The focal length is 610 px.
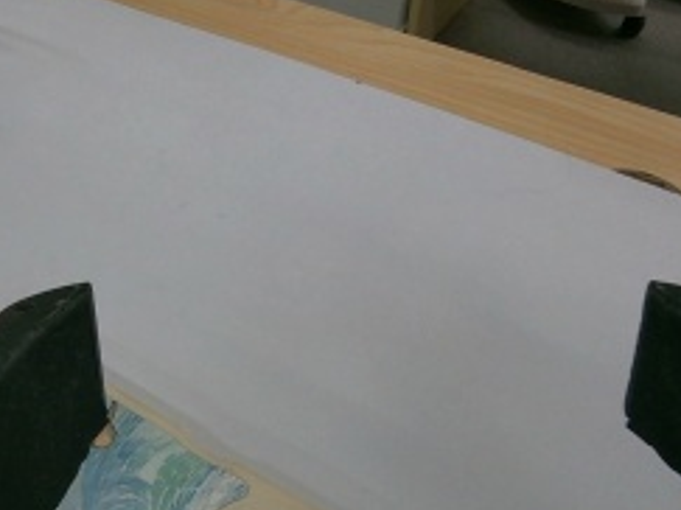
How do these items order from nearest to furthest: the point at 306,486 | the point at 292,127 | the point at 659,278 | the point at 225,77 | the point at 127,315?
the point at 306,486
the point at 127,315
the point at 659,278
the point at 292,127
the point at 225,77

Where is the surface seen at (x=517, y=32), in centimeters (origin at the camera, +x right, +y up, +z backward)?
(46.2, 58.5, -163.5)

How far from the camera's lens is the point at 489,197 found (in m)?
0.263

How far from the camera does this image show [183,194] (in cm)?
25.5

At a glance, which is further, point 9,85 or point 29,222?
point 9,85

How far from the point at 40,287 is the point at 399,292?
5.19 inches

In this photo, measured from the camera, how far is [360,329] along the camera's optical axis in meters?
0.213

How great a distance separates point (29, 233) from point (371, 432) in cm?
15.5

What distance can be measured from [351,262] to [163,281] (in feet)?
0.233

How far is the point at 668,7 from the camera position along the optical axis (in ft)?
5.777

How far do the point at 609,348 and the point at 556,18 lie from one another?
5.584ft

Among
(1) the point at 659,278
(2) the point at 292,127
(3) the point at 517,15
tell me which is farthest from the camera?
(3) the point at 517,15

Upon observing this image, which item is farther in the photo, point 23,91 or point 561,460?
point 23,91

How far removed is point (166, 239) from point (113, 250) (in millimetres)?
21

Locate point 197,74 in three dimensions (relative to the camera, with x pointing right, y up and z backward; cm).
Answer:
(-7.5, 9.4, -31.6)

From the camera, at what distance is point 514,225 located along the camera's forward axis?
0.829ft

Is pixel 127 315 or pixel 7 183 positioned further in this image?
pixel 7 183

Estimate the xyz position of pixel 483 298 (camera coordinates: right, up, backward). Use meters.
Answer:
(0.052, -0.016, -0.226)

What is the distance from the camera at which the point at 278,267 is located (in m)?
0.231

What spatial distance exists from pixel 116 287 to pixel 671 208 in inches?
9.01

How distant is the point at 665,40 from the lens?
5.352 ft

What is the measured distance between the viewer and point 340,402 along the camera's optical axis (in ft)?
0.636

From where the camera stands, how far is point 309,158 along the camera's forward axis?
0.274 m
